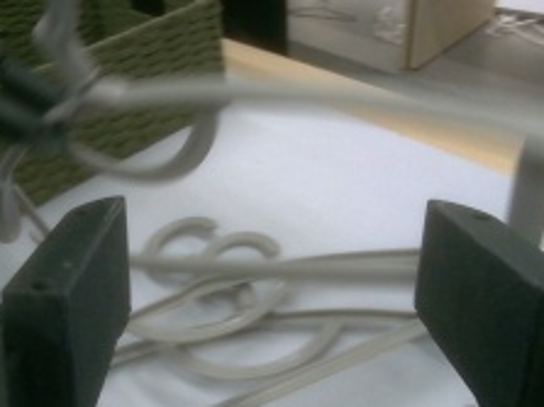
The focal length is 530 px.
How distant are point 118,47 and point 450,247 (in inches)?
16.72

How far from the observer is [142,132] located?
1.694 feet

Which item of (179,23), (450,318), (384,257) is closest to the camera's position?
(450,318)

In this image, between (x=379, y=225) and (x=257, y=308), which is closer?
(x=257, y=308)

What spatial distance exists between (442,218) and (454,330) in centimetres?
2.0

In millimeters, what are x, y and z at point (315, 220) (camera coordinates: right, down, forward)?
(34, 14, 433)

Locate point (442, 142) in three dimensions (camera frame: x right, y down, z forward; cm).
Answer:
(15.9, -5.8, 51.4)

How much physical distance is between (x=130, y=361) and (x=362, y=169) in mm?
257

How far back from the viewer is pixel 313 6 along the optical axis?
2.431 m

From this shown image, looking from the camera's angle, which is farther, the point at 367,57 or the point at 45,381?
the point at 367,57

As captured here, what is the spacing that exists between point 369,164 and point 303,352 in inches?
8.01

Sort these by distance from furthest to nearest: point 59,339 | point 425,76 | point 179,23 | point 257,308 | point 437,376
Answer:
1. point 425,76
2. point 179,23
3. point 257,308
4. point 437,376
5. point 59,339

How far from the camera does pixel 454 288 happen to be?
0.309 ft

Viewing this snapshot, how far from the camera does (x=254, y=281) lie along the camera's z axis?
383mm

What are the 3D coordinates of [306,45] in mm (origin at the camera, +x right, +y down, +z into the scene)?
(140, -668, 2245)

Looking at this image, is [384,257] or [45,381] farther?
[384,257]

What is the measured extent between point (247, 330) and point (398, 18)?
88.16 inches

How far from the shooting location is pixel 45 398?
0.229 ft

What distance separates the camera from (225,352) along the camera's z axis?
0.344 m

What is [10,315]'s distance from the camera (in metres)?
0.066

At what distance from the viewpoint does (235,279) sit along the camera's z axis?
0.381 m

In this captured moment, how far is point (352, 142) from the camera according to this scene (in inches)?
20.09

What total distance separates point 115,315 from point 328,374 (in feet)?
0.801
